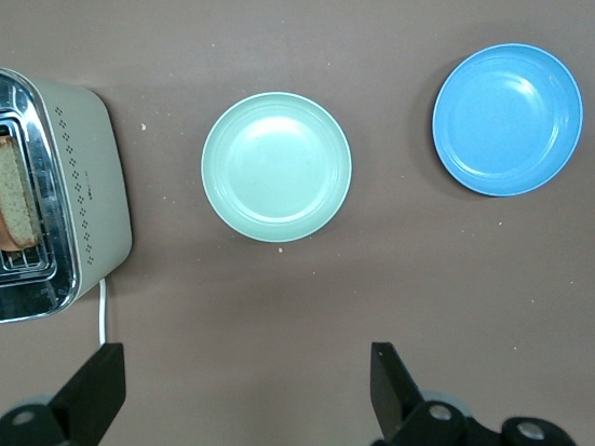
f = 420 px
Is the blue plate @ (508, 105)'s width under 4 in? Answer yes or no.
No.
For this photo, is the blue plate @ (508, 105) or the toaster @ (59, 124) closer to the camera?
The toaster.
